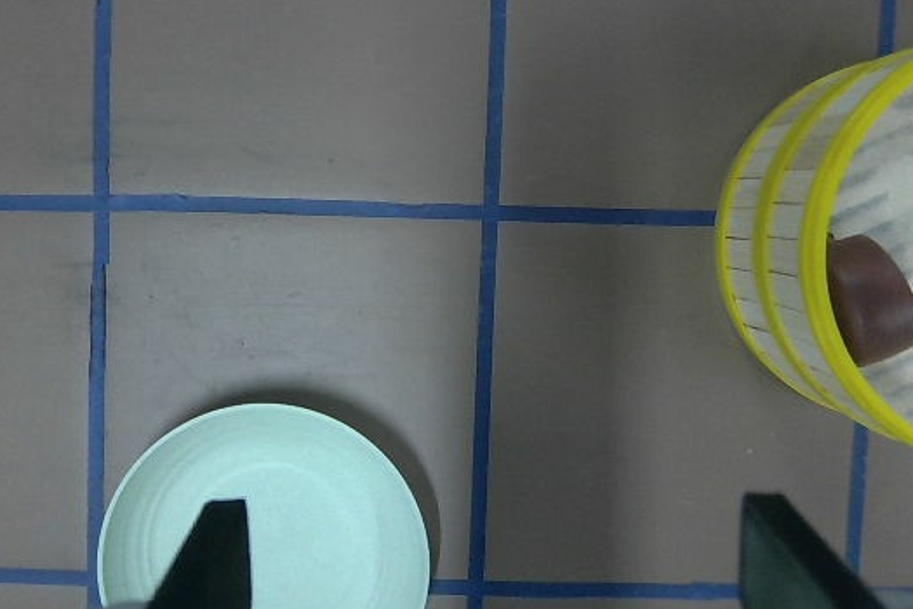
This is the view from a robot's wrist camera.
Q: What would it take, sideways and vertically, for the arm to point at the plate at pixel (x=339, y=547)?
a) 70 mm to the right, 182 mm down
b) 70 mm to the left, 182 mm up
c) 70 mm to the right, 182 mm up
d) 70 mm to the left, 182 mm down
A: d) 70 mm to the left, 182 mm down
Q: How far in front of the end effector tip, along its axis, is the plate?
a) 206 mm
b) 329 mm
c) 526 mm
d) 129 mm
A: b) 329 mm
